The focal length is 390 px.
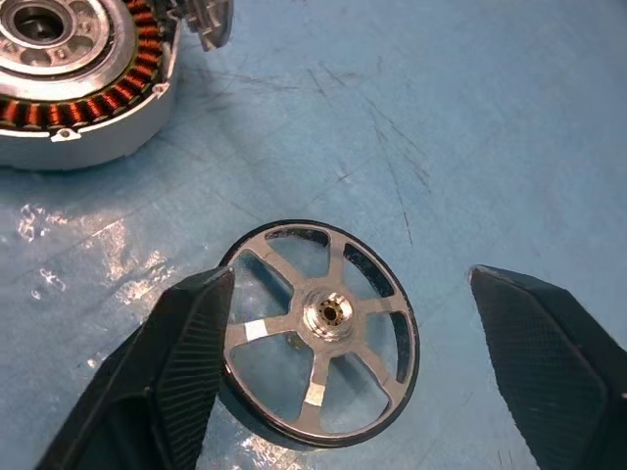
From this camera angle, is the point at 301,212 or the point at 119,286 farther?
the point at 301,212

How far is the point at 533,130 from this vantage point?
28.1 cm

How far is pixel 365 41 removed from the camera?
0.237 meters

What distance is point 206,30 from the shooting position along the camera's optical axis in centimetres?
13.7

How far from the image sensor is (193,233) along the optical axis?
157mm

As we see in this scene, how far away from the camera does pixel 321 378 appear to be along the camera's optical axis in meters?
0.136

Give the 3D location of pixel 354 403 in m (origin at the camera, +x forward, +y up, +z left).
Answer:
(0.160, -0.070, -0.019)

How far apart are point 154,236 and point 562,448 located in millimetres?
139

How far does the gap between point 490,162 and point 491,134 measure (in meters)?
0.022

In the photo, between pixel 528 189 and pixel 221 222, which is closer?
pixel 221 222

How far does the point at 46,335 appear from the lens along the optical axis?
0.130 meters

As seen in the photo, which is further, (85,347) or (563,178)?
(563,178)

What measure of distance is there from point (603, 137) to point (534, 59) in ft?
0.287

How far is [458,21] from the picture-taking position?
0.281m

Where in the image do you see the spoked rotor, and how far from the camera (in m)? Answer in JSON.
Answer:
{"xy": [318, 334], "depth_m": 0.143}

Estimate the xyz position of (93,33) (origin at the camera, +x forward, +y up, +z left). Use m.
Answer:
(0.140, 0.074, 0.079)

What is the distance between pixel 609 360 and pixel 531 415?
0.022 m

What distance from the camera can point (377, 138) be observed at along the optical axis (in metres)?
0.219
